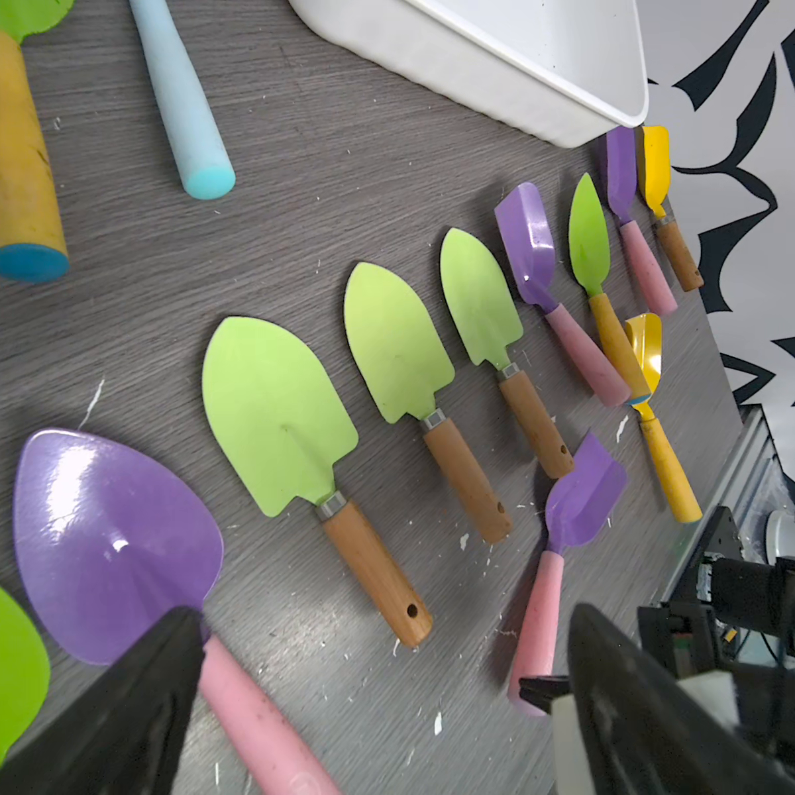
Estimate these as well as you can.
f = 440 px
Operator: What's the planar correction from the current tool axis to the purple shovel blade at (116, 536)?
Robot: left by 4.4 inches, down by 2.1 inches
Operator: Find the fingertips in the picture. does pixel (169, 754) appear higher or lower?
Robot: lower
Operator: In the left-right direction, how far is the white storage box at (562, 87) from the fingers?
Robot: right by 5.4 inches
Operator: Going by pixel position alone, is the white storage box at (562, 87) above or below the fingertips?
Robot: above
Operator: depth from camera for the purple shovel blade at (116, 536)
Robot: 7.5 inches
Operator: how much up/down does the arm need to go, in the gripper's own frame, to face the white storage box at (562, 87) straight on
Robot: up by 4.8 inches
